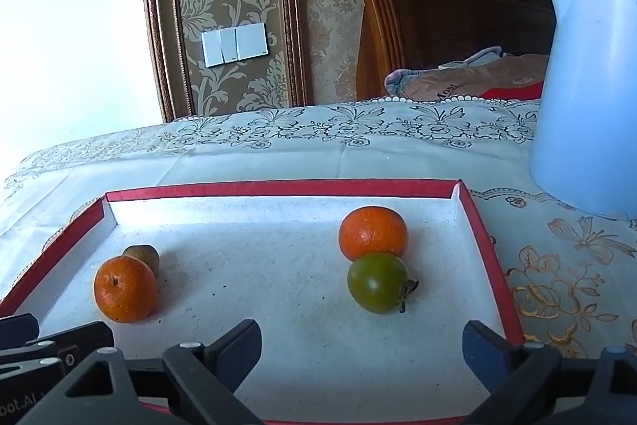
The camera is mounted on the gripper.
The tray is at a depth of 27.0 cm.
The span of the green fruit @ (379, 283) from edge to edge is 3.5 cm.
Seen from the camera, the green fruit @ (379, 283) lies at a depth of 20.1 cm.
